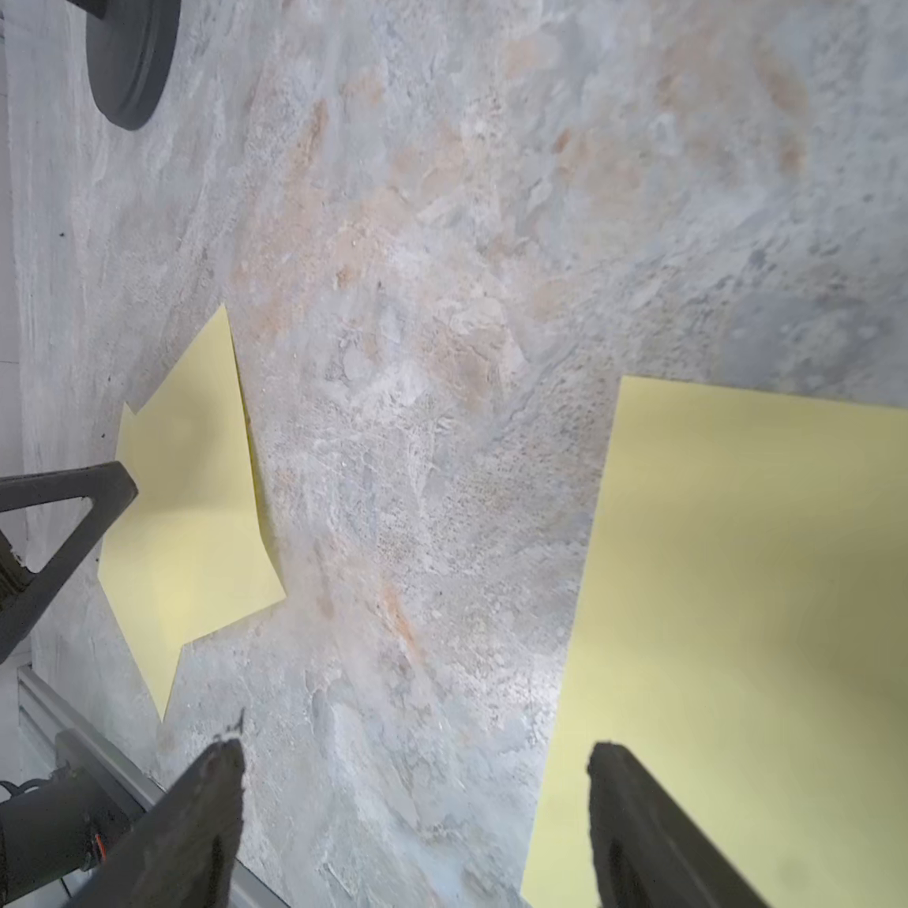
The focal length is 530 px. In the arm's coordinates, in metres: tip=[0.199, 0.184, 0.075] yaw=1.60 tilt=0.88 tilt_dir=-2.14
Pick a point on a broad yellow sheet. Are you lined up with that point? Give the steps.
Broad yellow sheet: pixel (880, 646)
Spot straight below the gripper: (593, 662)
Gap right in the picture ≈ 0.058 m
Gap up in the picture ≈ 0.018 m
Picture right, in the arm's axes = (cos(yaw), sin(yaw)) = (cos(1.60), sin(1.60)) = (-0.029, 1.000)
Picture up, in the arm's axes = (-sin(yaw), cos(yaw)) = (-1.000, -0.029)
Move = gap right × picture right + gap up × picture up = 0.058 × (-0.029, 1.000) + 0.018 × (-1.000, -0.029) = (-0.020, 0.057) m
New position = tip + move = (0.199, 0.184) + (-0.020, 0.057) = (0.179, 0.241) m
Distance to move = √((-0.020)² + 0.057²) = 0.060 m
Lined up (within 0.02 m)? 0.060 ≥ 0.02, so no
